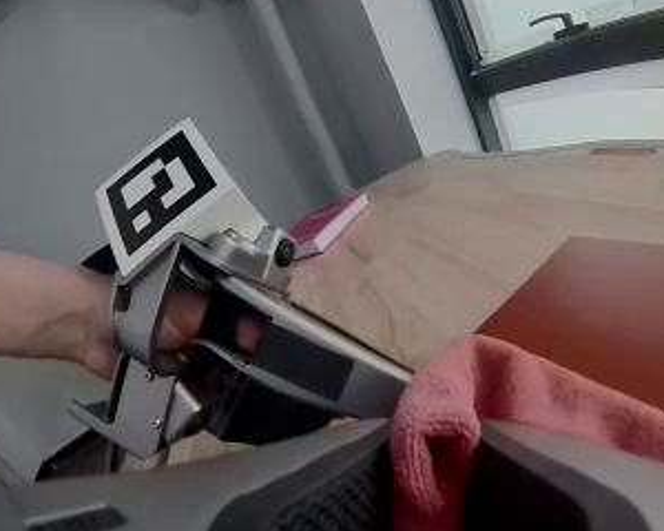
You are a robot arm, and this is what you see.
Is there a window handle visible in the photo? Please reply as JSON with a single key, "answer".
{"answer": "yes"}
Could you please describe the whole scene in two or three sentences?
A person's hand operates a grey gripper device with a black-and-white square marker on it, above a light wood-toned table. A pinkish-red cloth is held in the jaws of the gripper at the bottom of the view, near a flat reddish-brown item on the table. A pink and white book-like object lies farther back, with a grey wall and a window behind.
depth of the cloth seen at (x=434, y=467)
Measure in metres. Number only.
0.083
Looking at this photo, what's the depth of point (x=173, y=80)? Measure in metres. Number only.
1.840
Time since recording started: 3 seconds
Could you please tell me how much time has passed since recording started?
3 seconds have passed since recording started.
